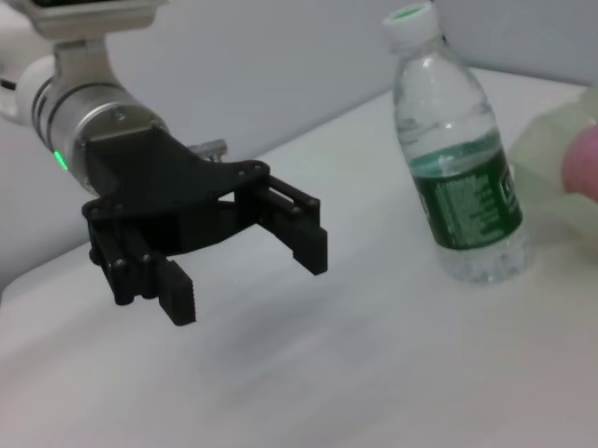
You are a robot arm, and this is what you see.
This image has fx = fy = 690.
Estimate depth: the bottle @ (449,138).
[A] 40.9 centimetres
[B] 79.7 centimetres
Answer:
A
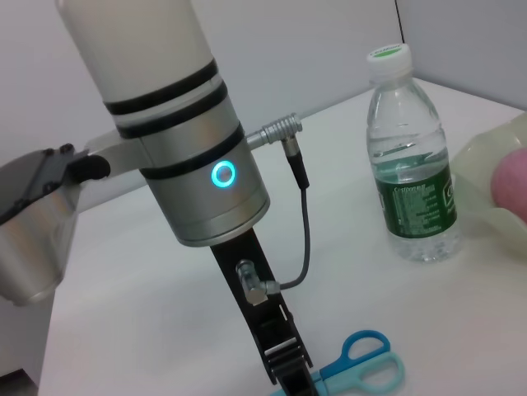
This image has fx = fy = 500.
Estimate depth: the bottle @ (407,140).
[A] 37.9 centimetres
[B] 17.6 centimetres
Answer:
A
